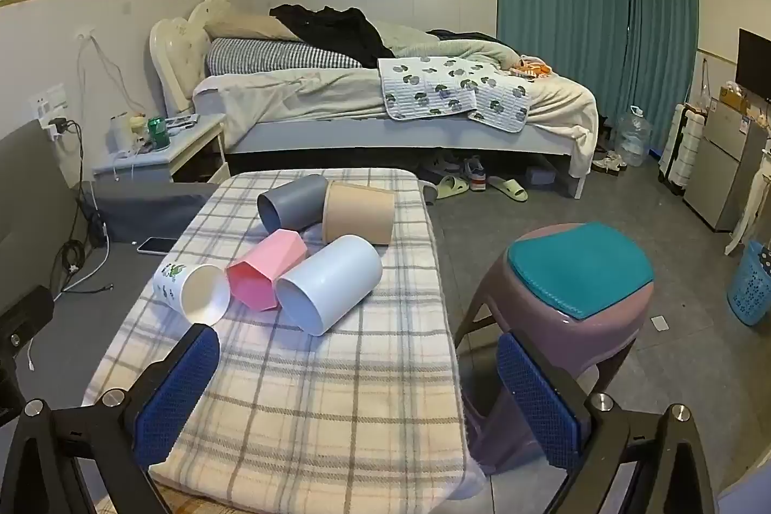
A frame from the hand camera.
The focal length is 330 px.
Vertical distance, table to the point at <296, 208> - 46 millimeters
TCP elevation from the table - 174 millimeters
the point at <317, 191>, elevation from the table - 53 millimeters
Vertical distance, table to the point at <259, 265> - 59 millimeters
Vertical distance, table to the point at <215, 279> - 39 millimeters
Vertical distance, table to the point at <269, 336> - 0 millimeters
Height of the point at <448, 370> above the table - 0 millimeters
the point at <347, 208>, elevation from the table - 66 millimeters
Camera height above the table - 278 millimeters
